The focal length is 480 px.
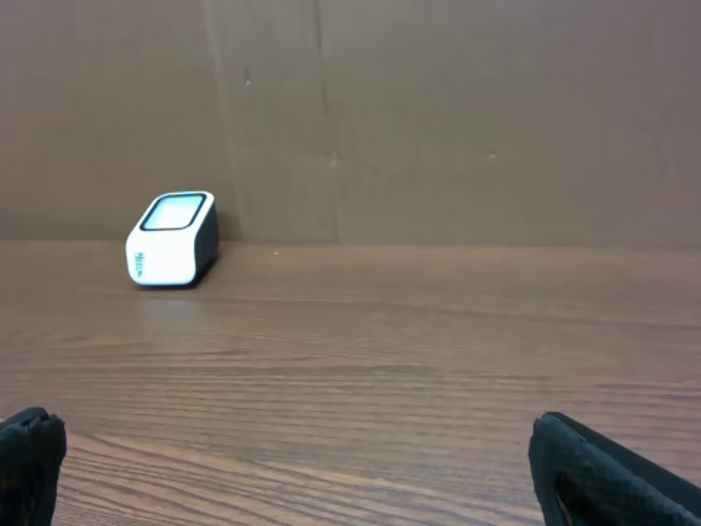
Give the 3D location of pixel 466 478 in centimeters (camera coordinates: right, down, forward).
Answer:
(7.2, 13.5, 30.4)

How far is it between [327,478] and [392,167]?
393mm

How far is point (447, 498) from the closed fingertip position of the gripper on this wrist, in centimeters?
23.5

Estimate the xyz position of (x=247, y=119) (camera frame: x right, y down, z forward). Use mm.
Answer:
(-136, -189, 610)

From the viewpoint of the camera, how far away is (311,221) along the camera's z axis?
0.652 meters

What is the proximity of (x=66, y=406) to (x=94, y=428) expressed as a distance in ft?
0.153

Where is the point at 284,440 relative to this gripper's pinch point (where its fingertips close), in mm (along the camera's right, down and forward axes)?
(-39, 93, 244)

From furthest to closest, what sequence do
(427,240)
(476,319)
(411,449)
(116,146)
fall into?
(116,146)
(427,240)
(476,319)
(411,449)

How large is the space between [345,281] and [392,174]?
15.1 cm

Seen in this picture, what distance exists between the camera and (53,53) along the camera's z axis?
63.3 centimetres

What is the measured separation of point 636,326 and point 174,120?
1.925 feet

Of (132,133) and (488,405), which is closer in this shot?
(488,405)

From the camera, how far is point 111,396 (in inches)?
15.33

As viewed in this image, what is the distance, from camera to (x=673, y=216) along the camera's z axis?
1.827 ft

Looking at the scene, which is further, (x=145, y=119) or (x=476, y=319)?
(x=145, y=119)

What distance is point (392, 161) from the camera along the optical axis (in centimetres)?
59.4

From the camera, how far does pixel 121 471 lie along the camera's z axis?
319 mm

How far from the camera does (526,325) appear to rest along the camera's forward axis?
45.3 centimetres

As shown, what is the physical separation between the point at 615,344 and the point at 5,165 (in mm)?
899

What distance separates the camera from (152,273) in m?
0.549

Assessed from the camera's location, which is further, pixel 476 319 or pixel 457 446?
pixel 476 319

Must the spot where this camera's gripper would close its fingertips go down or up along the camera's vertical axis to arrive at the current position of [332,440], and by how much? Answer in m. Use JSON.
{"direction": "down", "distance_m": 0.091}

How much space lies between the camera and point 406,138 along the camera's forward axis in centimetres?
57.9

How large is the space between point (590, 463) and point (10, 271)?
791 mm

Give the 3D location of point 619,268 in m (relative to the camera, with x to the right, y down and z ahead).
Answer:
(0.288, 0.005, 0.537)

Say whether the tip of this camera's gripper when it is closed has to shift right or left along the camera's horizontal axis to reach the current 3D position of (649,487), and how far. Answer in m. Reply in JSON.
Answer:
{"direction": "right", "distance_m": 0.051}

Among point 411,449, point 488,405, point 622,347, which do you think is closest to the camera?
point 411,449
